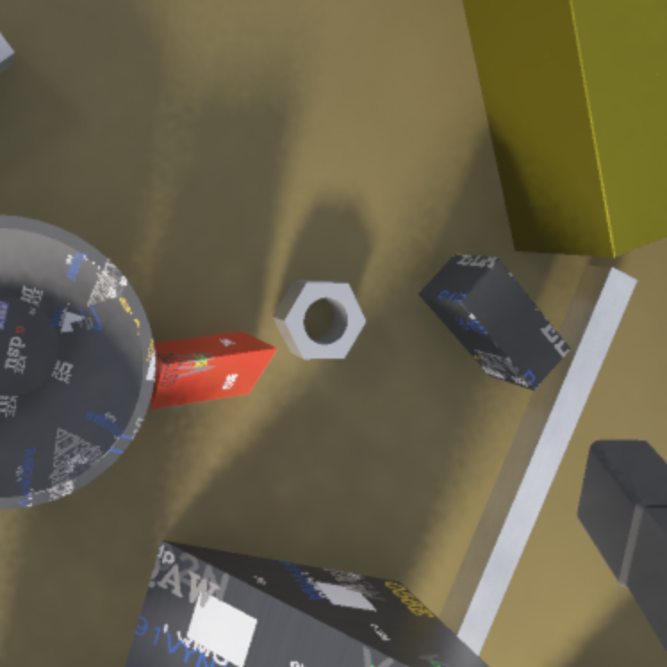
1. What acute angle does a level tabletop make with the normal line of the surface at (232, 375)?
about 29°
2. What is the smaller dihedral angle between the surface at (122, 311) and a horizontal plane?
about 71°
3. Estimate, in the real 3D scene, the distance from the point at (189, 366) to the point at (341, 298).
about 8cm
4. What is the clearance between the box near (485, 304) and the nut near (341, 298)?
about 3cm
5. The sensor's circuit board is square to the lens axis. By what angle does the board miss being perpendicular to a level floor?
about 67°
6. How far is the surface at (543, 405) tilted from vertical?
about 1°
